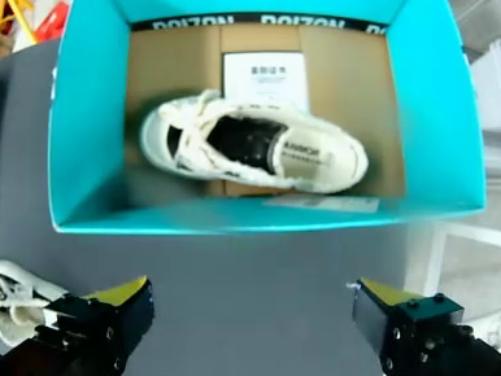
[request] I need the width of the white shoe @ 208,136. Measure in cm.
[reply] ~7.9 centimetres
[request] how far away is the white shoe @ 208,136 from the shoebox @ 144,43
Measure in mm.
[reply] ~200 millimetres
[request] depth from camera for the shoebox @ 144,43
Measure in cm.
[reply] ~33.5 centimetres
